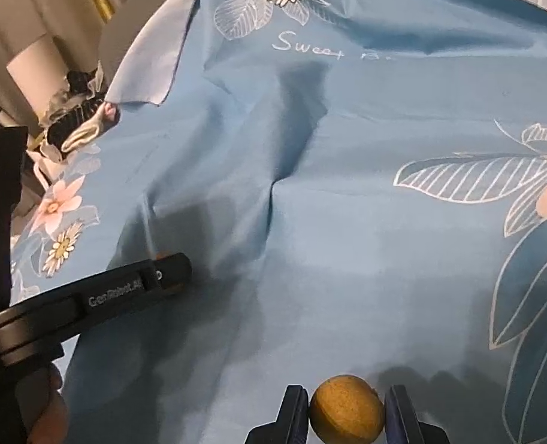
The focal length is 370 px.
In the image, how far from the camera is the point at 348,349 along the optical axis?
0.170 m

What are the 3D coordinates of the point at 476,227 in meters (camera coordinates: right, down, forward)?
(0.106, -0.001, 0.175)

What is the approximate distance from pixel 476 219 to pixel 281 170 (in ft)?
0.415

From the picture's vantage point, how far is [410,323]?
0.546 ft

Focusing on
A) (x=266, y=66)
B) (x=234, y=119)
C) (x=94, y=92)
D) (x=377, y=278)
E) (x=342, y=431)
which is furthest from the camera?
(x=94, y=92)

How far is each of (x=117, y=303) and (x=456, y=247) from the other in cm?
16.6

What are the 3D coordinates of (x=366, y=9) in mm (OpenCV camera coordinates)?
(92, -254, 372)

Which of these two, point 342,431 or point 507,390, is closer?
point 342,431

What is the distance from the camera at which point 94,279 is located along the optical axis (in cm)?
13.6

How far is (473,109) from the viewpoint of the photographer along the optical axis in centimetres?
27.0

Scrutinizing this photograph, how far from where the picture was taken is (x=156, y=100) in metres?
0.567

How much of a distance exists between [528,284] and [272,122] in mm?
208

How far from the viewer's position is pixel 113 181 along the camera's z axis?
405 millimetres

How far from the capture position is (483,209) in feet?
0.574

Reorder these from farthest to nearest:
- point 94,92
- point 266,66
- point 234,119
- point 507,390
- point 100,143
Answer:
point 94,92 > point 100,143 > point 234,119 > point 266,66 > point 507,390

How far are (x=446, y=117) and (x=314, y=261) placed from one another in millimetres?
168

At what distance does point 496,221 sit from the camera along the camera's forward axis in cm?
17.1

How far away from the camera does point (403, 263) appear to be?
0.189 meters

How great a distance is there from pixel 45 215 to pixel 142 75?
0.858 feet

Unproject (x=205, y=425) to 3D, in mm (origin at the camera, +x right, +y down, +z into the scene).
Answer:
(-40, 102, 170)

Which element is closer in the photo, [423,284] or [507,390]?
[507,390]

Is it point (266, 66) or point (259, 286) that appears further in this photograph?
point (266, 66)

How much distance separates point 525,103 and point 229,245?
0.883 ft
